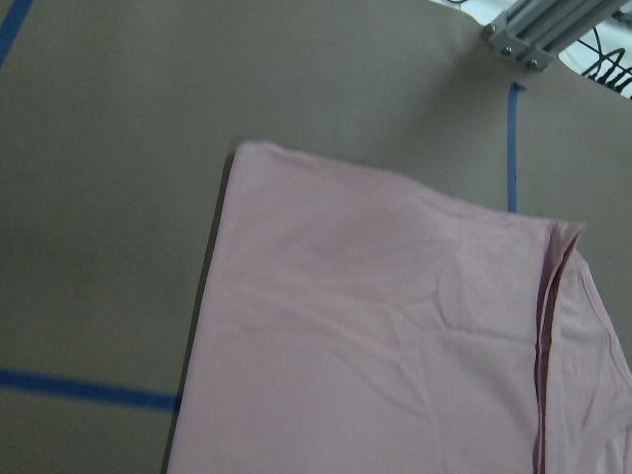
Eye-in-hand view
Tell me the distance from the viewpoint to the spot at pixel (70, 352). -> 0.259 meters
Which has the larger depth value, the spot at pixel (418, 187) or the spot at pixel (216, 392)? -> the spot at pixel (418, 187)
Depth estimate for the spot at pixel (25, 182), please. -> 0.276 meters
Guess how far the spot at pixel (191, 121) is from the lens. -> 0.327 meters
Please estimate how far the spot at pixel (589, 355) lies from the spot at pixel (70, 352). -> 0.395 meters
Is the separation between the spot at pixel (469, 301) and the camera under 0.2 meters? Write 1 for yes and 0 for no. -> 0
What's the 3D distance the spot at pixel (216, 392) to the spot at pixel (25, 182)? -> 0.165 meters
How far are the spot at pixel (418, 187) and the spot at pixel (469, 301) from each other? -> 0.098 meters
